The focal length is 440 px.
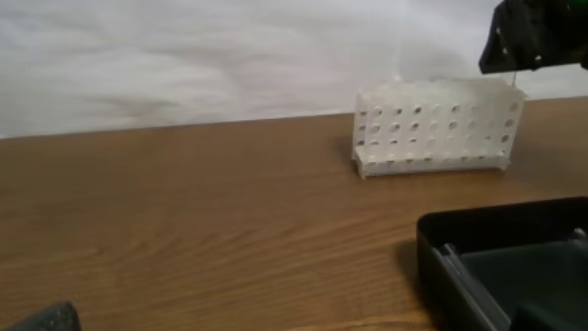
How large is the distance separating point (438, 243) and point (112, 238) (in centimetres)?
29.1

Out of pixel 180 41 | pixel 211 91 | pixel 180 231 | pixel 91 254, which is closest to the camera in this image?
pixel 91 254

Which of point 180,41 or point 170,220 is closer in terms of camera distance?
point 170,220

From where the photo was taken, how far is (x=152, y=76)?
59.1cm

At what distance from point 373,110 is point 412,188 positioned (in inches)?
3.82

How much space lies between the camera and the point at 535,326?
0.283 ft

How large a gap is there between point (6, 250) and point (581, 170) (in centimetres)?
61.6

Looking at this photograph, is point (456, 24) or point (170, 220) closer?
point (170, 220)

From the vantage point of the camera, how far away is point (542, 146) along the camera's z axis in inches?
22.50

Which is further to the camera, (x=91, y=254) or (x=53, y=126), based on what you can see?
(x=53, y=126)

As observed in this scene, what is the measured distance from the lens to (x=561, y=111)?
67.4 cm

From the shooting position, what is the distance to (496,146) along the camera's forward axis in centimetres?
50.8

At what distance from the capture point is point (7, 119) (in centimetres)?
58.6

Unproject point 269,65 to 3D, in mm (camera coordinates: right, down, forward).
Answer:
(-34, -139, 610)

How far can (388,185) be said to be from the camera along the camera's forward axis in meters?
0.486

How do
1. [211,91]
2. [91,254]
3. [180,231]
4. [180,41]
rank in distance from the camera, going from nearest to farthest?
[91,254]
[180,231]
[180,41]
[211,91]

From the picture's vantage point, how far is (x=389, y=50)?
630 millimetres

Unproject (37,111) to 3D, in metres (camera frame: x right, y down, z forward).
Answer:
(-0.347, -0.073, 0.587)

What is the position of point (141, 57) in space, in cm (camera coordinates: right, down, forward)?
(-20.1, -14.3, 57.6)

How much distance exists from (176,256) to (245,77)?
1.016 feet

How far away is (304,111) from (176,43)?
0.204 m

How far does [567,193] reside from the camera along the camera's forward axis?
473 mm

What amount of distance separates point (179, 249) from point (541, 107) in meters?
0.602
